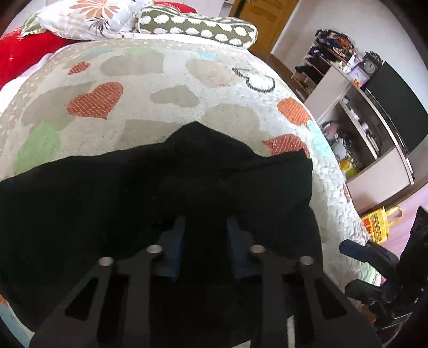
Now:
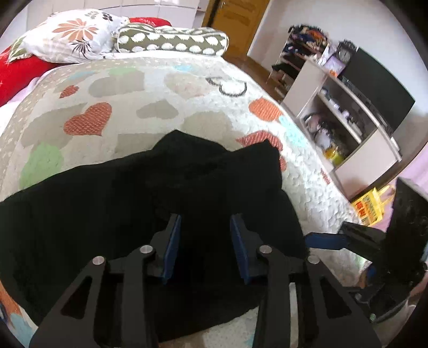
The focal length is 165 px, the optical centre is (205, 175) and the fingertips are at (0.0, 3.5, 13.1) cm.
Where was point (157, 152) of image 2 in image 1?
[170, 147]
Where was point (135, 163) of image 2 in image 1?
[143, 158]
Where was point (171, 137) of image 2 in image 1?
[188, 129]
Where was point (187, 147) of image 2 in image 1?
[207, 144]
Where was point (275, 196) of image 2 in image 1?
[300, 212]
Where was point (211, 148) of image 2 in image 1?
[235, 148]
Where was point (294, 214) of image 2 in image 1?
[317, 234]
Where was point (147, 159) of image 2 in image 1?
[158, 154]
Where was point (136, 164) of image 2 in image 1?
[144, 158]
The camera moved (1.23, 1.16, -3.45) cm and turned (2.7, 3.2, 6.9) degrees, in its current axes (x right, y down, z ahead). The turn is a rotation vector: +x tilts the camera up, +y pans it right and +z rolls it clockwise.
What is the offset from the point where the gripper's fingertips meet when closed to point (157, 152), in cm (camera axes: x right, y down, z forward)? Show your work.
In image 1: (170, 147)
Lens distortion: small
With the camera's turn undone = (170, 147) rotated by (-2.7, -3.2, -6.9) degrees = (158, 160)
Shift in y = 160 - 152 = 8 px, too small to triangulate
Depth ≈ 18.2 cm
Right of the camera ≈ -5.5 cm
Down from the camera ≈ -2.6 cm
Offset = (right, down, depth) - fingertips = (-5.5, -2.6, 18.2) - (0.0, 3.5, 13.1) = (-5.5, -6.1, 5.1) cm
Between the fingers? no
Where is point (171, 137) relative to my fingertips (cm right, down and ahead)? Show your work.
In image 1: (188, 129)
Lens distortion: small
With the camera's turn undone = (188, 129) rotated by (-2.7, -3.2, -6.9) degrees = (174, 140)
Shift in x = 174 - 171 = 3 px, too small to triangulate
Depth ≈ 19.7 cm
Right of the camera ≈ -4.3 cm
Down from the camera ≈ -4.7 cm
Offset = (right, down, depth) - fingertips = (-4.3, -4.7, 19.7) - (0.0, 3.5, 13.1) = (-4.3, -8.2, 6.6) cm
Between the fingers? no
